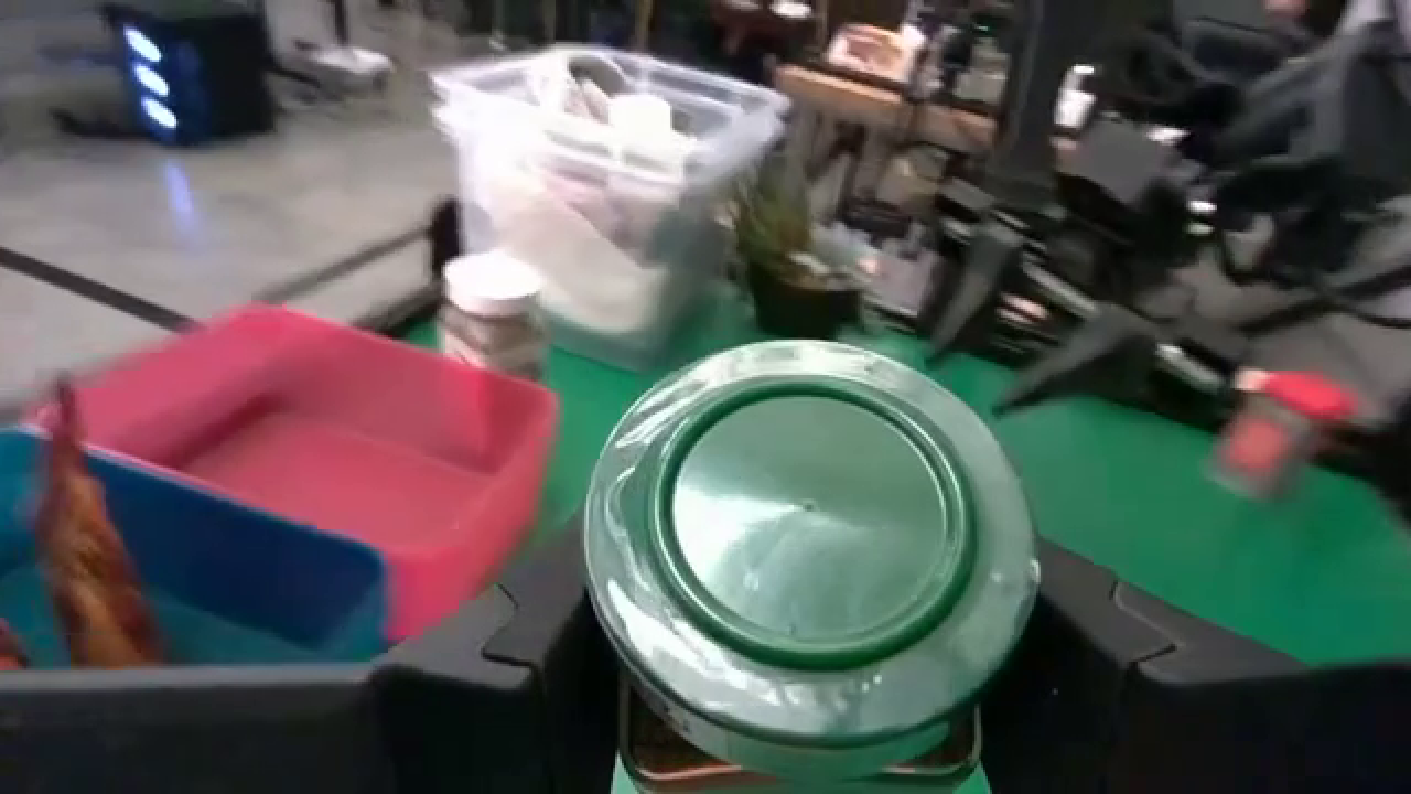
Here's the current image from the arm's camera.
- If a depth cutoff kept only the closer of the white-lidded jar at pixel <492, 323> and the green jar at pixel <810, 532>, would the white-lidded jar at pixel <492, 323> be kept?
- no
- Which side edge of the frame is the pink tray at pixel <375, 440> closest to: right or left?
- left
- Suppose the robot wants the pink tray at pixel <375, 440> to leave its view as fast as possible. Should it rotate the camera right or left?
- right
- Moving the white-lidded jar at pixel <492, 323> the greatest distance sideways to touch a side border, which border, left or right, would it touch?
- right
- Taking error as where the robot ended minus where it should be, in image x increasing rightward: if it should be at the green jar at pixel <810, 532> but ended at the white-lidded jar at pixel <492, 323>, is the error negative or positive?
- negative
